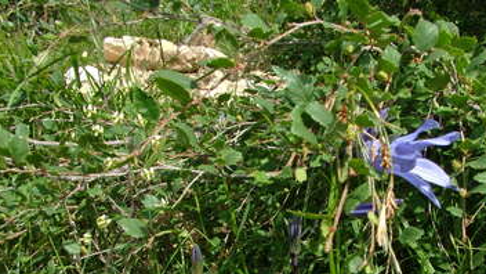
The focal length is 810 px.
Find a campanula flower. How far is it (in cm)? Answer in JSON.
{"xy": [412, 158], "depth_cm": 41.8}
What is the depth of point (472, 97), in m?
0.457
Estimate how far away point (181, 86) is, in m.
0.408
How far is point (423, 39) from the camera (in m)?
0.430
